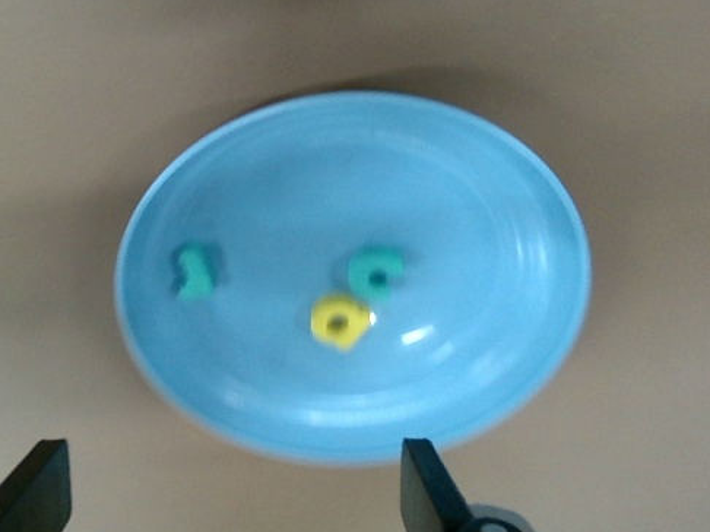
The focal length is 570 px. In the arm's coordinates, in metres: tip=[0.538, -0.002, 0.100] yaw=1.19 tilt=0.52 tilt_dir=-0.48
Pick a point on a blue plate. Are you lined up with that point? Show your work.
Blue plate: at (354, 271)
Where the gripper would land: (259, 250)
Gap right in the image ≈ 0.041 m
Gap up in the image ≈ -0.008 m
Image right, in the arm's axes = (cos(yaw), sin(yaw)) = (cos(1.19), sin(1.19)) = (0.372, 0.928)
Image up, in the arm's axes = (-sin(yaw), cos(yaw)) = (-0.928, 0.372)
Move = gap right × image right + gap up × image up = 0.041 × (0.372, 0.928) + (-0.008) × (-0.928, 0.372) = (0.023, 0.035) m
New position = tip + move = (0.538, -0.002) + (0.023, 0.035) = (0.561, 0.033) m
Distance to move = √(0.023² + 0.035²) = 0.042 m
Lined up (within 0.02 m)? 0.042 ≥ 0.02, so no
